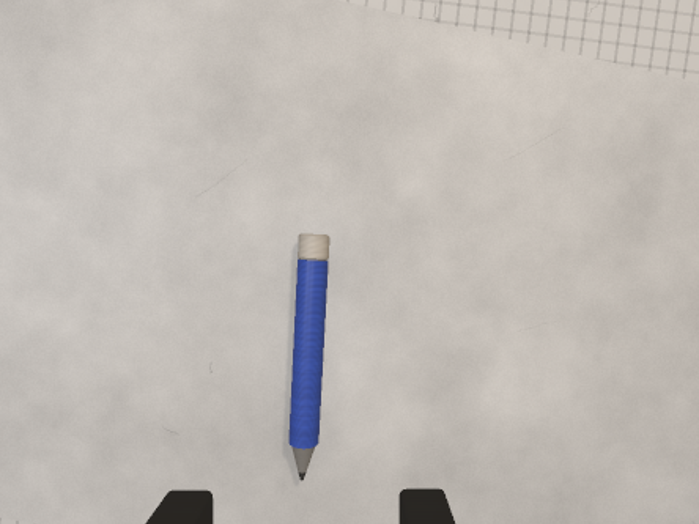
The actual distance between the point at x=251, y=60 and the marker at x=309, y=346 is close to 5.1 inches.
Looking through the camera, the marker at x=309, y=346 is about 8.2 inches away.
The depth of the point at x=573, y=232 is 8.6 inches.
In the real scene, the point at x=573, y=232 and the point at x=170, y=210 are separated by 7.4 inches, point to point.
The depth at the point at x=170, y=210 is 8.6 inches.
The point at x=337, y=92 lies at roughly 8.5 inches from the camera.
Straight-line distance, the point at x=337, y=92 to the point at x=480, y=156: 2.8 inches.
The range from the camera to the point at x=480, y=156 is 8.5 inches.
